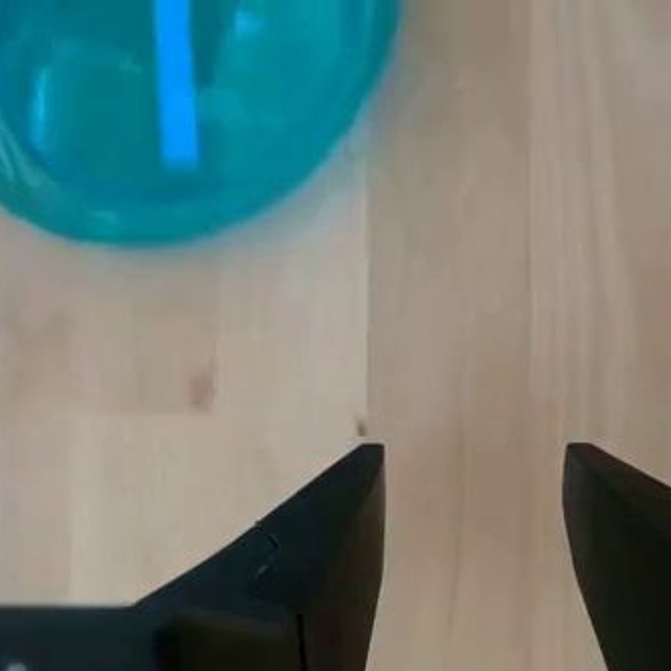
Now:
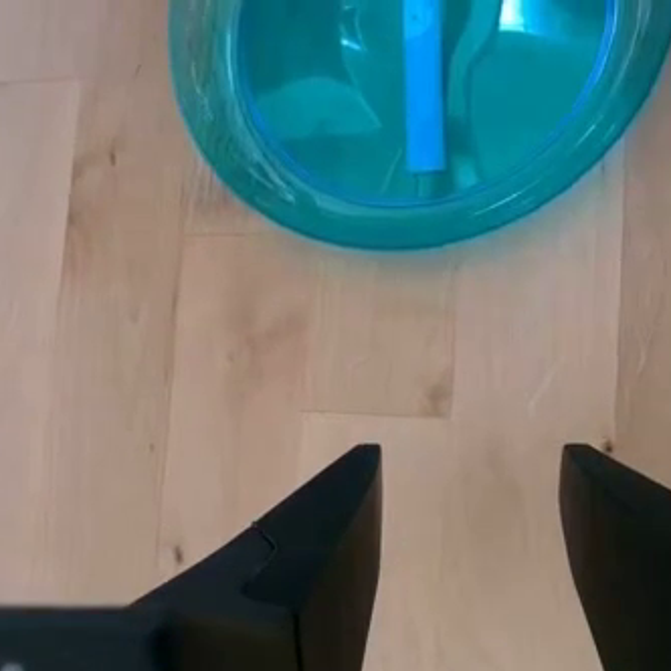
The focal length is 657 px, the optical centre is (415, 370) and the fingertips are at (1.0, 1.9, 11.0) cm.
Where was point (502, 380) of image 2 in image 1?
[262, 372]
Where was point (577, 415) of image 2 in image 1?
[332, 404]
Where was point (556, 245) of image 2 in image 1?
[305, 235]
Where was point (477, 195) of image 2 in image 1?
[230, 187]
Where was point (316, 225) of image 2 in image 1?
[74, 224]
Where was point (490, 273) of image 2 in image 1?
[245, 265]
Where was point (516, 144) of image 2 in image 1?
[263, 136]
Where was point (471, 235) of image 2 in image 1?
[226, 227]
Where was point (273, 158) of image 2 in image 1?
[29, 157]
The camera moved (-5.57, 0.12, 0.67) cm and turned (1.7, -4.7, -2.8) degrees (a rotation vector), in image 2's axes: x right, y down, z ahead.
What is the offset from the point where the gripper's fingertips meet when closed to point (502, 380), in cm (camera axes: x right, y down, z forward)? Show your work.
Same point in image 1: (262, 372)
Lens distortion: small
With the camera's turn undone = (262, 372) rotated by (-1.7, 4.7, 2.8) degrees = (317, 385)
Shift in x = 317 - 502 = -185 px
Pixels from centre = 317 - 415 = -98 px
Depth = (focal length * move right - pixels from centre * move ahead) / shift = (657 * (-5.57) - (-98) * 0.67) / (-185) = (-3659.49 - (-65.66)) / (-185) = -3593.83 / (-185) = 19.4 cm
Right of the camera = (x - centre x) * depth / focal length = (502 - 415) * 19.4 / 657 = 2.6 cm
Down from the camera = (y - centre y) * depth / focal length = (380 - 370) * 19.4 / 657 = 0.3 cm
From the fingertips = (right, down, depth) - fingertips = (2.6, 0.3, 19.4) - (1.0, 1.9, 11.0) = (1.6, -1.6, 8.4) cm
Is that point where the fingertips would close? no
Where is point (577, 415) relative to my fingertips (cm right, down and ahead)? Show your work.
Same point in image 1: (332, 404)
Lens distortion: small
With the camera's turn undone = (332, 404) rotated by (-1.7, 4.7, 2.8) degrees = (384, 421)
Shift in x = 384 - 577 = -193 px
Pixels from centre = 384 - 415 = -31 px
Depth = (focal length * move right - pixels from centre * move ahead) / shift = (657 * (-5.57) - (-31) * 0.67) / (-193) = (-3659.49 - (-20.77)) / (-193) = -3638.72 / (-193) = 18.9 cm
Right of the camera = (x - centre x) * depth / focal length = (577 - 415) * 18.9 / 657 = 4.7 cm
Down from the camera = (y - centre y) * depth / focal length = (415 - 370) * 18.9 / 657 = 1.3 cm
From the fingertips = (right, down, depth) - fingertips = (4.7, 1.3, 18.9) - (1.0, 1.9, 11.0) = (3.7, -0.6, 7.9) cm
Is that point where the fingertips would close? no
